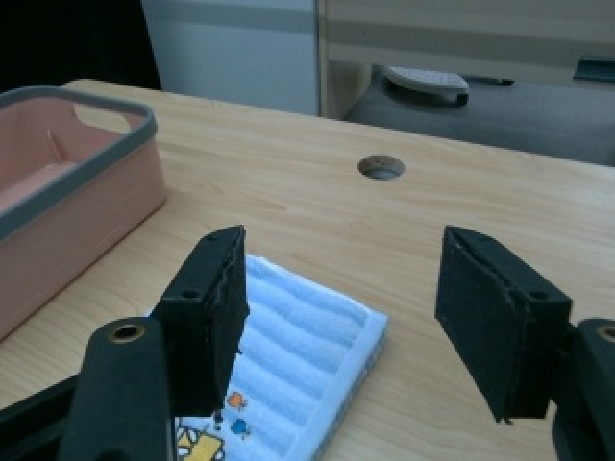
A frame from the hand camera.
Okay, point [371, 283] versus point [252, 131]: which one's closer to the camera?
=> It looks like point [371, 283] is nearer.
Which of point [196, 363] and point [496, 75] is the camera farther from?
=> My answer is point [496, 75].
Depth reading at point [587, 50]? Use centimetres. A rough figure will do.
=> Somewhere near 115 centimetres.
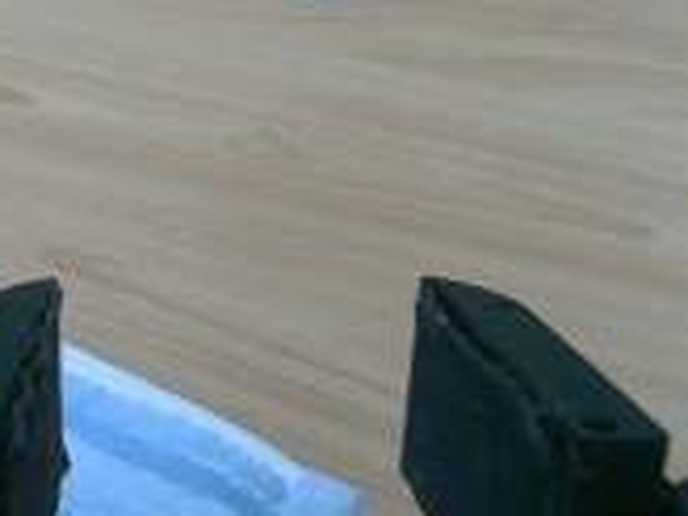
Okay, point [161, 190] versus point [23, 379]: which one's closer to the camera?
=> It looks like point [23, 379] is nearer.
Which of point [123, 119] and point [509, 480] is the camera farther from?
=> My answer is point [123, 119].
Depth reading at point [220, 513]? Use centimetres. A rough figure will do.
=> Somewhere near 16 centimetres.
